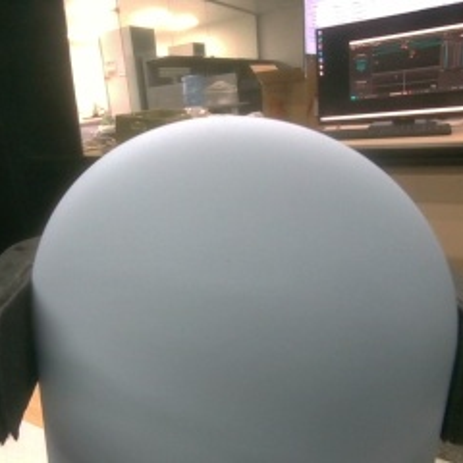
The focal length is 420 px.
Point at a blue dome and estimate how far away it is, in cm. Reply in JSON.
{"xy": [244, 290], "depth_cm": 6.4}
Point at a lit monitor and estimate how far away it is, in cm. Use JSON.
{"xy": [411, 58], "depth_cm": 146.8}
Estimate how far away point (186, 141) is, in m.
0.075
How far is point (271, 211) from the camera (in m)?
0.068
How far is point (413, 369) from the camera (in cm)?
6.7
